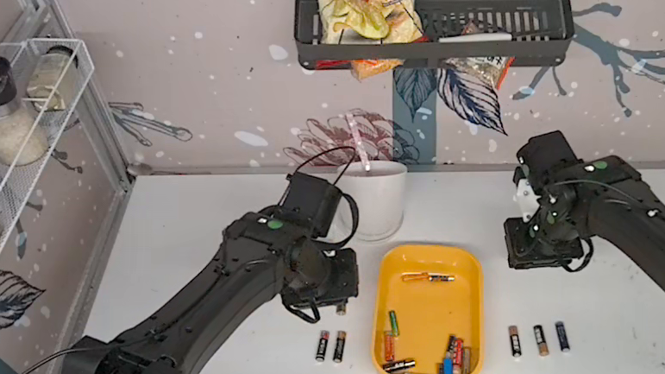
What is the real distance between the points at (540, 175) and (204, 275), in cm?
42.7
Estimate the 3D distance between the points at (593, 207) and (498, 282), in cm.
40.3
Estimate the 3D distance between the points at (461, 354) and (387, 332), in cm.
12.0
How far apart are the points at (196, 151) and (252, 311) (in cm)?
72.3
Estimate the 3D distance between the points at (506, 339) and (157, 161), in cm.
77.2
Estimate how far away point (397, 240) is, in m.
1.121
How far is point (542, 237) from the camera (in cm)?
81.2
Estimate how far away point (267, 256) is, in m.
0.619
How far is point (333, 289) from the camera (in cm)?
80.6
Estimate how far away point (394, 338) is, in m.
0.995
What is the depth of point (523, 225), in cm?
86.0
